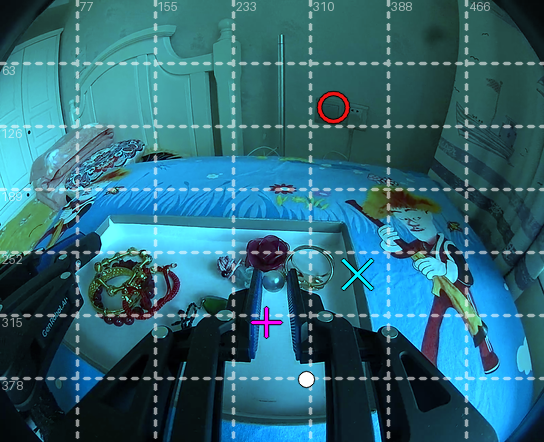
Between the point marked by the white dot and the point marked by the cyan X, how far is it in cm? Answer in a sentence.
The segment joining the point marked by the cyan X and the point marked by the white dot has a length of 9.1 centimetres.
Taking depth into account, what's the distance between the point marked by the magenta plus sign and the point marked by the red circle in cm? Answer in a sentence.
The point marked by the magenta plus sign and the point marked by the red circle are 67.6 centimetres apart.
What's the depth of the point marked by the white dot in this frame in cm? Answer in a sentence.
The camera sees the point marked by the white dot at a depth of 11.8 centimetres.
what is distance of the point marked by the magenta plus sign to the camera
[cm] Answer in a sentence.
As far as I can tell, the point marked by the magenta plus sign is 15.5 centimetres from the camera.
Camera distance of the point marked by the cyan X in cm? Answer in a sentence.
Measured from the camera, the point marked by the cyan X is 15.6 centimetres away.
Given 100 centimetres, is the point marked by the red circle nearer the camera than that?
yes
